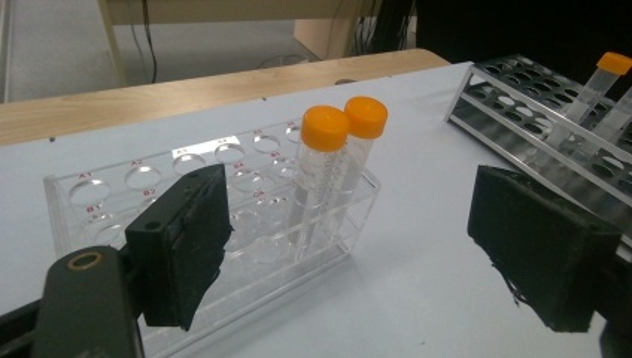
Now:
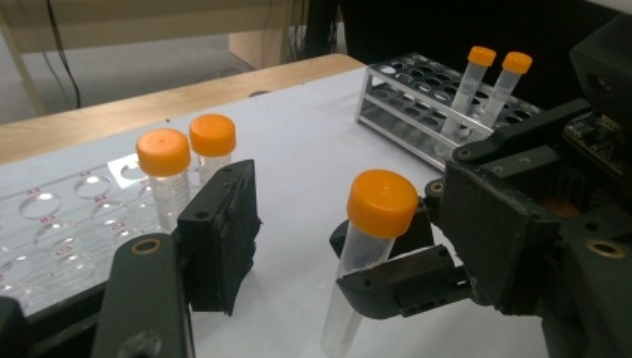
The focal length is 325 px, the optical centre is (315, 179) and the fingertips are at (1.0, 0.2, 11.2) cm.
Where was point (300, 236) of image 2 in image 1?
[396, 226]
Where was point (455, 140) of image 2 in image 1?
[561, 151]
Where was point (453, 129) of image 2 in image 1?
[561, 138]
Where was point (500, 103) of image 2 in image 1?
[623, 116]
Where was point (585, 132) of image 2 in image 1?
out of view
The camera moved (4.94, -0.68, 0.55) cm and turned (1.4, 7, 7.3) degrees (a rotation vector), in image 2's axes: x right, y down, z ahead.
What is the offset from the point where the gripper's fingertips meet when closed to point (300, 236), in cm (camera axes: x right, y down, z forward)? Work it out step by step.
In image 1: (396, 226)
Lens distortion: small
Without the rotation = (396, 226) rotated by (-1.4, -7, -7.3) degrees = (361, 225)
Parallax in x = 361 − 300 = 61 px
Pixels from centre = 361 − 315 = 46 px
Depth = (focal length × move right − pixels from centre × move ahead) / parallax = (325 × 4.94 − 46 × 0.55) / 61 = (1605.5 − 25.3) / 61 = 1580.2 / 61 = 25.9 cm
Right of the camera = (x − centre x) × depth / focal length = (300 − 315) × 25.9 / 325 = -1.2 cm
Down from the camera = (y − centre y) × depth / focal length = (236 − 179) × 25.9 / 325 = 4.5 cm
Offset = (right, down, depth) − fingertips = (-1.2, 4.5, 25.9) − (1.0, 0.2, 11.2) = (-2.2, 4.3, 14.7) cm
Between the fingers? no
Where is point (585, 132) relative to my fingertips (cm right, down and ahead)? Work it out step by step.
In image 1: out of view, so can't triangulate
Depth ≈ 11.8 cm
Right of the camera = (x − centre x) × depth / focal length = (585 − 315) × 11.8 / 325 = 9.8 cm
Down from the camera = (y − centre y) × depth / focal length = (132 − 179) × 11.8 / 325 = -1.7 cm
Offset = (right, down, depth) − fingertips = (9.8, -1.7, 11.8) − (1.0, 0.2, 11.2) = (8.8, -1.9, 0.6) cm
Between the fingers? no
